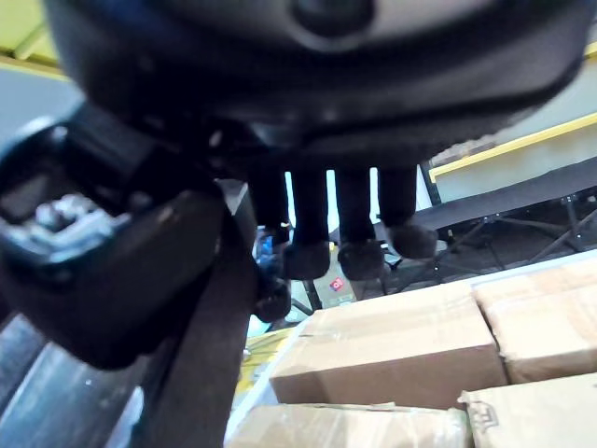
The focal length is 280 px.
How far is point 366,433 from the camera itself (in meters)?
0.233

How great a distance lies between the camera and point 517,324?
29.1 cm

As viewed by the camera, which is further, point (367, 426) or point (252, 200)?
point (367, 426)

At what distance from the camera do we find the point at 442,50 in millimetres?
44

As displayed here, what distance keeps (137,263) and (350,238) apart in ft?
0.245

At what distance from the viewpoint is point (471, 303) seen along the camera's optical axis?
13.61 inches

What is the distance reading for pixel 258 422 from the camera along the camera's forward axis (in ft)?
0.909

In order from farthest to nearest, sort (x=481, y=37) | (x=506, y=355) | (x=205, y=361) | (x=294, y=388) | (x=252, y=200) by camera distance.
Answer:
(x=294, y=388)
(x=506, y=355)
(x=252, y=200)
(x=205, y=361)
(x=481, y=37)

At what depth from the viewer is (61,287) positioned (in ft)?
0.135

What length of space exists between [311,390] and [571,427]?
22.0 cm

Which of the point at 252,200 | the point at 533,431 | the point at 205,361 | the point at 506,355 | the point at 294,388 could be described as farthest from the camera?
the point at 294,388

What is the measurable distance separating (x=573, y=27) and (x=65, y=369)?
10.7 cm

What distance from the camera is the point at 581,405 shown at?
198mm

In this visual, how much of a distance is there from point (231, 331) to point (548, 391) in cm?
27.2

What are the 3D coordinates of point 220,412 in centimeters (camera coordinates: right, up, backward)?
(-2.1, -4.5, -7.0)

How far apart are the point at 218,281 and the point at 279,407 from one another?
10.95 inches

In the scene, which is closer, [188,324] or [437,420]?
[188,324]

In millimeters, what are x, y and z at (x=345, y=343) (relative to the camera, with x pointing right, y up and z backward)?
(51, -141, -353)

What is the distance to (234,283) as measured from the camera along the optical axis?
0.073 meters

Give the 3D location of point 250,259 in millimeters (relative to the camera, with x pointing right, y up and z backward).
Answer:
(-16, -9, -82)

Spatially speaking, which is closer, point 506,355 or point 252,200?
point 252,200

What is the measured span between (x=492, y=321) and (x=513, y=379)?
0.070 meters

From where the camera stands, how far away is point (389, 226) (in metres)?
0.109
